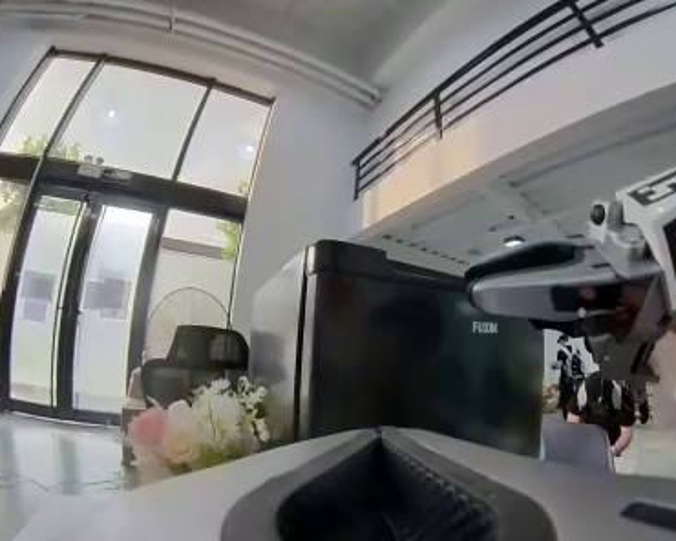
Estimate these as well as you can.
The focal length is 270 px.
Q: Next, the distance between the fridge at (382, 340) and the spot at (532, 83). Give it in m.
A: 2.29 meters.
Q: Guess how far the fridge at (382, 340) is from the lens. Give it in m.
A: 0.24 meters.
Q: camera to the spot at (550, 178) distance pls
Give it in m.
A: 2.02 meters.
Q: What's the distance from my viewpoint to the spot at (474, 145)? Give it in m.
A: 1.87 meters.
Q: In terms of distance to the camera, which is greater: the spot at (256, 163) or the spot at (150, 207)?
A: The spot at (256, 163).
Q: the camera and the spot at (265, 176) more than 1 meter apart? True or false?
A: True.
